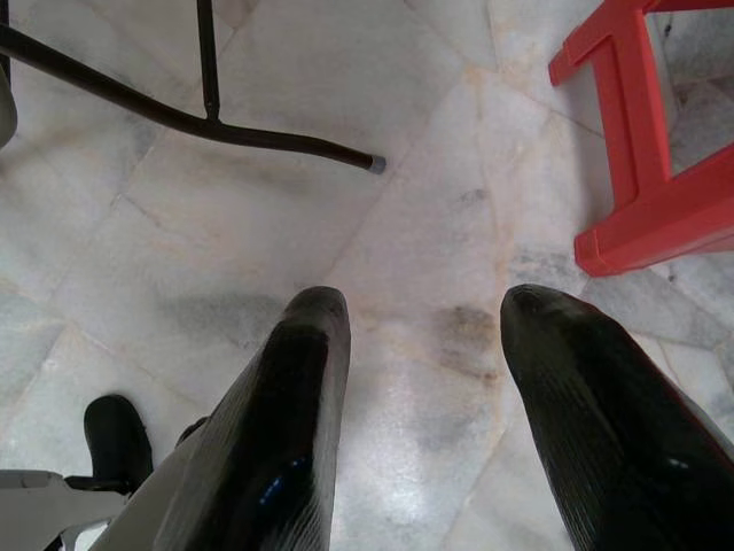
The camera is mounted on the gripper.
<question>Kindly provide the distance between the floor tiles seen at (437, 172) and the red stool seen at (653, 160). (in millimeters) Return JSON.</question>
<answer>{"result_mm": 273}</answer>
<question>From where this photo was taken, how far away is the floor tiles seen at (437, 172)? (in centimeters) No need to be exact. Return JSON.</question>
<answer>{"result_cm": 69}</answer>
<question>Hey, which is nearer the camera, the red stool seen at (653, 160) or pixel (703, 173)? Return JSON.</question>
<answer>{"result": "pixel (703, 173)"}</answer>
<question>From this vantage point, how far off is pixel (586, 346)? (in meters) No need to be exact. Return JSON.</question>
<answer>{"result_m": 0.07}</answer>
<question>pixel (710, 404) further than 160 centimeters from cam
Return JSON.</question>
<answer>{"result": false}</answer>
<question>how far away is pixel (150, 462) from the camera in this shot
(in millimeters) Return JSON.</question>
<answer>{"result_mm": 624}</answer>
